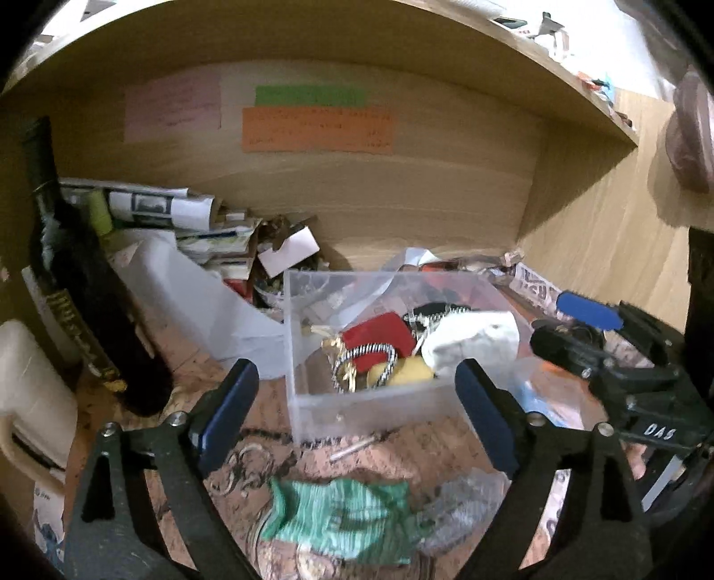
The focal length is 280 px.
Q: Point x=270, y=315 is how far from the camera (millimetres)? Return JSON.
A: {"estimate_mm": 328}
Q: Given point x=187, y=261 and point x=274, y=105, return the one closer to the camera. Return JSON.
A: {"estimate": "point x=187, y=261"}
Q: Depth to point x=548, y=396, please. Use millimetres. Return JSON.
A: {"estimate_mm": 253}
Q: Distance of point x=143, y=151 from the lens (millimetres)? Return JSON.
A: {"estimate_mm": 251}
Q: Point x=434, y=447 is less than 400 mm from camera, true? Return JSON.
A: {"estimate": true}
Q: What is the distance between the camera and point x=150, y=325 (millimetres)? Return JSON.
A: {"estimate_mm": 200}
